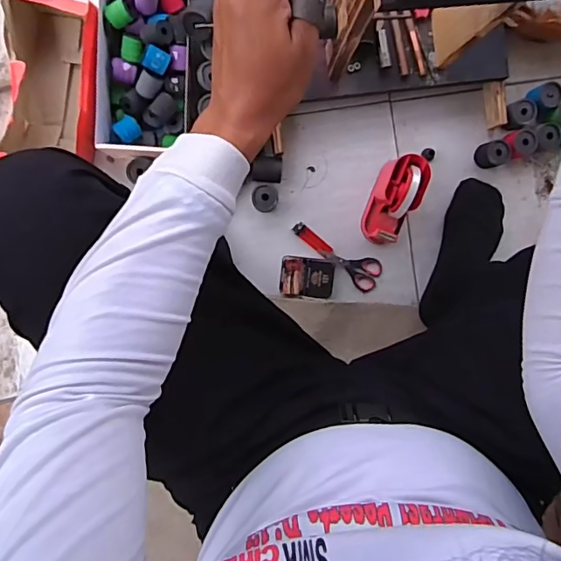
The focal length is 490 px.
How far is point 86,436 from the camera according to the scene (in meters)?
0.325

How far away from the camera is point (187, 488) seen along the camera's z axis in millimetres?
545

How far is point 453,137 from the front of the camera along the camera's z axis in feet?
2.839

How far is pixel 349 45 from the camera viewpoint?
2.090ft

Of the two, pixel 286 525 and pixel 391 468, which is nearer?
pixel 286 525

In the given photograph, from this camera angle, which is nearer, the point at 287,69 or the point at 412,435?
the point at 287,69

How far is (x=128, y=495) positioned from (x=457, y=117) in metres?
0.813

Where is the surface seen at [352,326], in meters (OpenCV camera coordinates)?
(0.127, 0.081, 0.866)

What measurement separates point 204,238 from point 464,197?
0.621 metres

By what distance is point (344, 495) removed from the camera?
1.358 feet

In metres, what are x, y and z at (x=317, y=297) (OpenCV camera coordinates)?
(0.065, 0.029, 0.856)

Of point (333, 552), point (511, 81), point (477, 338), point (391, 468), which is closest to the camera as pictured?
point (333, 552)

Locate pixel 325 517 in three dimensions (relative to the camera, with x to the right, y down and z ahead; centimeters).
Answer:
(3.4, 17.6, 36.7)

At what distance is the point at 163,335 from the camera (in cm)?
39.1

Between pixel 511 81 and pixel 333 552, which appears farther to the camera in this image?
pixel 511 81

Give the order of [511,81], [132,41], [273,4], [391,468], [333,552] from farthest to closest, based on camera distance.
[511,81] → [132,41] → [391,468] → [273,4] → [333,552]

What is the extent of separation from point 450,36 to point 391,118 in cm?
16.0

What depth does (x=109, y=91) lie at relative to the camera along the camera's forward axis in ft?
2.586

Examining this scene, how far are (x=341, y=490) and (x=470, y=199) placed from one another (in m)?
0.612

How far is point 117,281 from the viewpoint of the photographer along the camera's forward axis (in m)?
0.368

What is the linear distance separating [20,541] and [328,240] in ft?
2.228

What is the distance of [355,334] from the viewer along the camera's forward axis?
2.841ft

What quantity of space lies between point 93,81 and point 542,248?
656 millimetres
